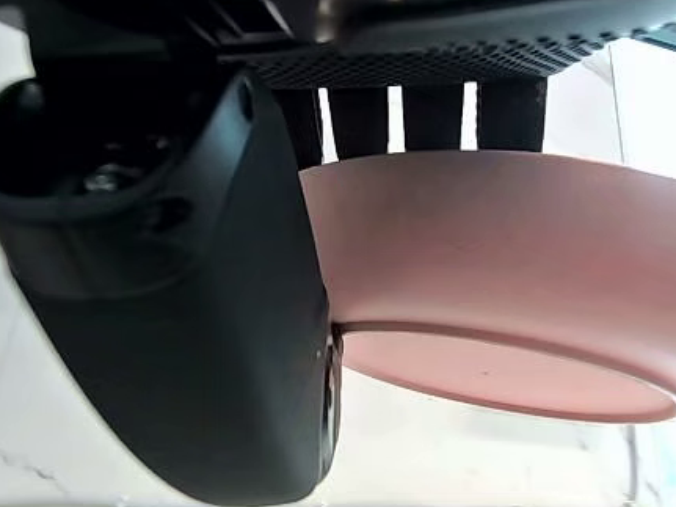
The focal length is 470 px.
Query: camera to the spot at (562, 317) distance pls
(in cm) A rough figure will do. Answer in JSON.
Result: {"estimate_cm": 9}
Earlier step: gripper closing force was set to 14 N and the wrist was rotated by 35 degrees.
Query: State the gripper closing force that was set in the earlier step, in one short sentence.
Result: The gripper closing force was set to 14 N.
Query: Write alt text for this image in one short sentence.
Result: Close-up wrist-camera view of black gripper parts beside a rounded pink item against a bright, pale background.
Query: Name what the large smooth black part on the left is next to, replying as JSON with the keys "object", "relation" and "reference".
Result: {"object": "large smooth black part", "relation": "next to", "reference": "pink bowl"}
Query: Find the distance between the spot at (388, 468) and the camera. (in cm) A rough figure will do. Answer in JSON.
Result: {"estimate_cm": 60}
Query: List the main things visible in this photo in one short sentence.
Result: The photo shows a pink bowl-like object, black gripper parts and a pale surface with faint grey veins.
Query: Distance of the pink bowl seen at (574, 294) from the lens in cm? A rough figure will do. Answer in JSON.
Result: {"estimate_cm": 9}
